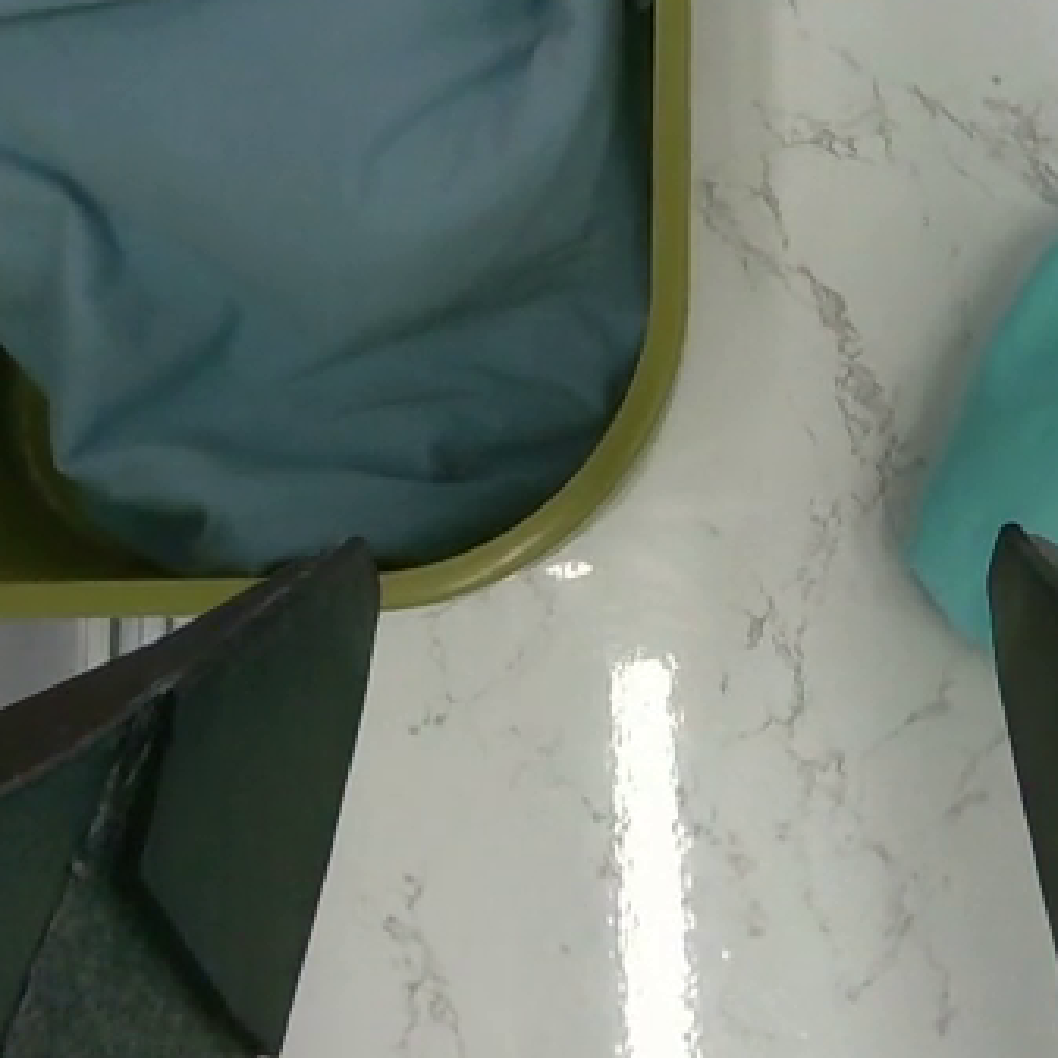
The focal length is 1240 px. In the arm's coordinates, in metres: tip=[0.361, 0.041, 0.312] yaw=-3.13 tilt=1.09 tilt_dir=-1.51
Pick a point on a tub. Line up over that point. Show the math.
Tub: at (663, 218)
Going straight down, the gripper lands at: (765, 631)
Gap right in the picture ≈ -0.016 m
Gap up in the picture ≈ 0.091 m
Picture right, in the arm's axes = (cos(yaw), sin(yaw)) = (cos(-3.13), sin(-3.13)) = (-1.000, -0.012)
Picture up, in the arm's axes = (-sin(yaw), cos(yaw)) = (0.012, -1.000)
Move = gap right × picture right + gap up × picture up = -0.016 × (-1.000, -0.012) + 0.091 × (0.012, -1.000) = (0.017, -0.091) m
Target = tip + move = (0.361, 0.041) + (0.017, -0.091) = (0.378, -0.050) m
Distance to move = √(0.017² + (-0.091)²) = 0.093 m
Already lined up (within 0.02 m)? 0.093 ≥ 0.02, so no
